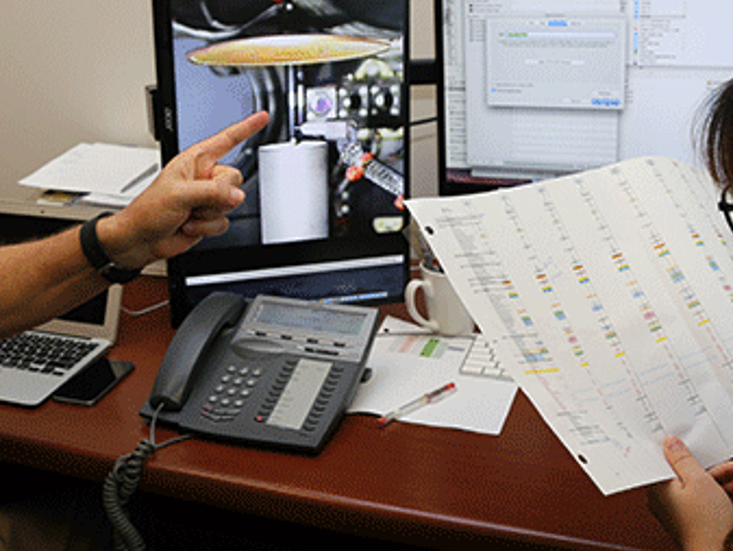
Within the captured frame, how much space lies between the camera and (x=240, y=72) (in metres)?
1.44

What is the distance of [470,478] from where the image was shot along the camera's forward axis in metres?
1.12

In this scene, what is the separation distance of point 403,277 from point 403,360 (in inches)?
9.1

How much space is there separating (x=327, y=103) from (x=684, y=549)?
763 mm

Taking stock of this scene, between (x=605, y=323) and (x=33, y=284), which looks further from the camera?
(x=33, y=284)

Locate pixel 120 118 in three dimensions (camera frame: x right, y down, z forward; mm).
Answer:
(-454, -289, 1968)

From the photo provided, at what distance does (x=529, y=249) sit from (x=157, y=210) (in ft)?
1.44

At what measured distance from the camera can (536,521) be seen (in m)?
1.04

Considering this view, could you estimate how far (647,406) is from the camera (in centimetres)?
103

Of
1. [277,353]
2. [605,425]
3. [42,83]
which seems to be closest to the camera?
[605,425]

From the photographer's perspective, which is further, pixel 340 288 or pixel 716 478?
pixel 340 288

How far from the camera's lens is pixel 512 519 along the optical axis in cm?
105

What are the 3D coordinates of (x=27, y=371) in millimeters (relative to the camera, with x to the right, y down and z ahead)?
(-436, 123, 1370)

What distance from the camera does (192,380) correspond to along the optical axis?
4.15 ft

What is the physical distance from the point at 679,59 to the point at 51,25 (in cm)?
114

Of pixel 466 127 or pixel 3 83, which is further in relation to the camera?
pixel 3 83

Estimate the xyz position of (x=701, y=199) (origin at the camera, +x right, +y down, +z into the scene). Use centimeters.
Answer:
(35, -8, 116)

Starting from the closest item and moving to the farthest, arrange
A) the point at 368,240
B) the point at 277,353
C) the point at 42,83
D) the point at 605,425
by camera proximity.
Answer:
the point at 605,425
the point at 277,353
the point at 368,240
the point at 42,83

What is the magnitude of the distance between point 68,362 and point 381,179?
0.50 meters

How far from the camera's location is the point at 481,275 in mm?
1077

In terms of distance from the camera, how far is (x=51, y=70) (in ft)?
6.53

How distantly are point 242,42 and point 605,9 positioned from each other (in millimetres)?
473

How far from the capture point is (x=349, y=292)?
61.7 inches
